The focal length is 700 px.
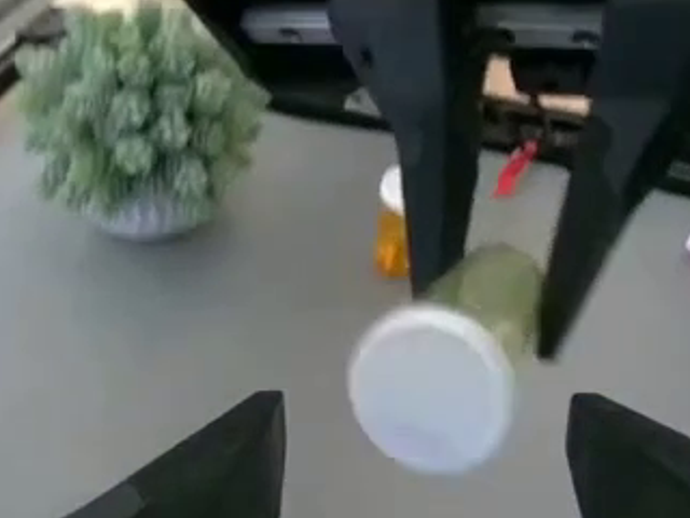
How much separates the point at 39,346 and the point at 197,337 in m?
0.089

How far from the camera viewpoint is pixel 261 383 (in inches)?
15.79

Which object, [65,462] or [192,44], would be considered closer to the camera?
[65,462]

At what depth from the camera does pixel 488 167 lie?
1.875 ft

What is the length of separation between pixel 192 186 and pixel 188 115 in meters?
0.042

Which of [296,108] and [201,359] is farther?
[296,108]

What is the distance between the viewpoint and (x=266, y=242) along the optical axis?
48.7cm

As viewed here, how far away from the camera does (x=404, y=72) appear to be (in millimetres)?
162

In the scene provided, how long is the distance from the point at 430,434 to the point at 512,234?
0.427m

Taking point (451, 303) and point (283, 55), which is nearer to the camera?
point (451, 303)

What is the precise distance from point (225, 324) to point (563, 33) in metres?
0.304

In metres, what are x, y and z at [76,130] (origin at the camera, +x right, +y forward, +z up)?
(-0.149, 0.396, 0.071)

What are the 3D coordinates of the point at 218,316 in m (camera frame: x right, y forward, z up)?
(-0.078, 0.435, -0.036)

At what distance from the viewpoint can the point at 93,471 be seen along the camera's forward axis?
1.157 feet

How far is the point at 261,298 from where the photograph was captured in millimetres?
449

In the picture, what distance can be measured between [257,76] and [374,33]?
6.2 cm

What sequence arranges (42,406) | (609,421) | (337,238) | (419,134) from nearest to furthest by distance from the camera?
1. (609,421)
2. (419,134)
3. (42,406)
4. (337,238)

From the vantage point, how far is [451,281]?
0.142m

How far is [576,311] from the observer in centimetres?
14.7

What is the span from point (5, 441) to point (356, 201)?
284mm

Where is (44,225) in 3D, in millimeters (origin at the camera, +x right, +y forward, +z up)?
(-203, 480, 22)

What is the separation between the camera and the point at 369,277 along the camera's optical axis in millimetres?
471

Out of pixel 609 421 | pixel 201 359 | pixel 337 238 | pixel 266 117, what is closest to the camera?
pixel 609 421
